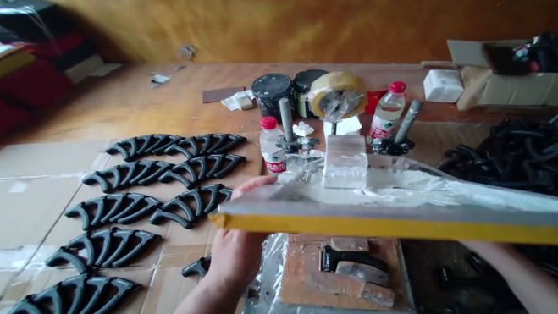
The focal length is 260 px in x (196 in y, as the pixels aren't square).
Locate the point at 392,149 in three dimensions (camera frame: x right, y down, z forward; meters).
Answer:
(0.205, -0.016, 0.473)

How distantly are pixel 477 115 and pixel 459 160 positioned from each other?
33.5cm

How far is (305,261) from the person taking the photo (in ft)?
1.41

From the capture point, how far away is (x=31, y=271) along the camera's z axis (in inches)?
21.84

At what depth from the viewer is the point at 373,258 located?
411mm

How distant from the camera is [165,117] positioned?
1.03 metres

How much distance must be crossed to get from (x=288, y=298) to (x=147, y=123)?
2.956 ft

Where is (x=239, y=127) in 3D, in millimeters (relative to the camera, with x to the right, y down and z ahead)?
(-131, -125, 913)

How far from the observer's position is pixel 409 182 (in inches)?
14.17

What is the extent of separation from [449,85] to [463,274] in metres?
0.76

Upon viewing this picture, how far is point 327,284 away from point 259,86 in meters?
0.69

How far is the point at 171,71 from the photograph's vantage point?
132.5cm

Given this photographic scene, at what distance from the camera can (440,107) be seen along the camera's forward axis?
0.94m

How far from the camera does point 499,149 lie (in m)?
0.68

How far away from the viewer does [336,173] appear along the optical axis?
34.4 centimetres

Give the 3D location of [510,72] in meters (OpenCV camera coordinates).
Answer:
(0.610, -0.294, 0.706)
